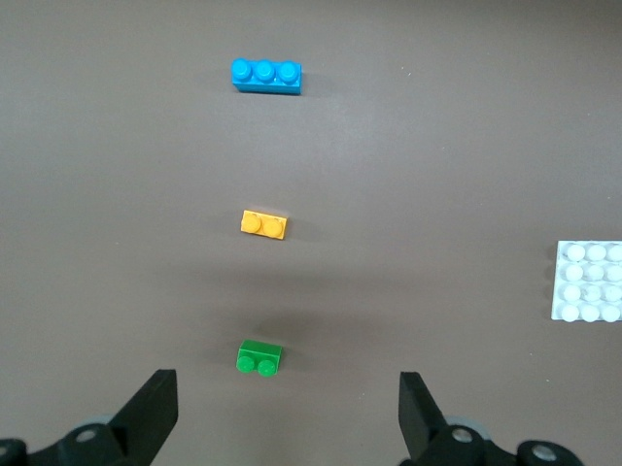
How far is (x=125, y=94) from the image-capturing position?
556 millimetres

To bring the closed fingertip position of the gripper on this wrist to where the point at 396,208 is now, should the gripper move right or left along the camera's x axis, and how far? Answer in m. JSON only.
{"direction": "right", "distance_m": 0.135}

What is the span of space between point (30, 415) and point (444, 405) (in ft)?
2.262

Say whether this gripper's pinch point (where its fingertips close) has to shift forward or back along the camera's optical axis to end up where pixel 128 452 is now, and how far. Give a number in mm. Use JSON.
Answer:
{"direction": "back", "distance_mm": 75}

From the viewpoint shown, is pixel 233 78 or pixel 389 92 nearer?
pixel 233 78

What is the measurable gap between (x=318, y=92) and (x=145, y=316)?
1.446 feet

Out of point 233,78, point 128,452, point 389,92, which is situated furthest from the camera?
point 389,92

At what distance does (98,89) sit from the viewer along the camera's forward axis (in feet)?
1.823

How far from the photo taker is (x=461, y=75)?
0.548 metres

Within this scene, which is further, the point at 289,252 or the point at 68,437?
the point at 289,252

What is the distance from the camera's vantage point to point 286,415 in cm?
62.2

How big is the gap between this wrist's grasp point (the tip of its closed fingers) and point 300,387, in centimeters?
48.7

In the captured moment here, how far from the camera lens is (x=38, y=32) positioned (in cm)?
54.5

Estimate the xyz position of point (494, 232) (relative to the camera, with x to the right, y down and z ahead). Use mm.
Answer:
(278, -7, 578)

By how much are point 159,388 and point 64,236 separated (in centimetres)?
56.5

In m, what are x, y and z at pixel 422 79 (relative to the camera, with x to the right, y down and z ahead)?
(0.159, -0.232, 0.549)

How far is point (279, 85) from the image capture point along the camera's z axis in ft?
1.722

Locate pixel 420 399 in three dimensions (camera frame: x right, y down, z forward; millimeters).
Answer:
(35, 54, 125)

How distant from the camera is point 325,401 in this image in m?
0.618

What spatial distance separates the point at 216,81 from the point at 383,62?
0.247 m

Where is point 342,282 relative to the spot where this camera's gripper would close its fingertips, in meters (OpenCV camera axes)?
(0.055, 0.008, 0.426)

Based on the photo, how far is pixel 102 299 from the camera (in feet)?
1.963

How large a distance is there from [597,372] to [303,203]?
0.548 metres

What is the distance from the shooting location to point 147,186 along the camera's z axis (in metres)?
0.574

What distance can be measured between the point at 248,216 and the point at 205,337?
0.714 feet

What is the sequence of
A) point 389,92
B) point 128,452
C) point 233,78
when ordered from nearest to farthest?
point 128,452 → point 233,78 → point 389,92

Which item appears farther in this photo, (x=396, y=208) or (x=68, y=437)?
(x=396, y=208)
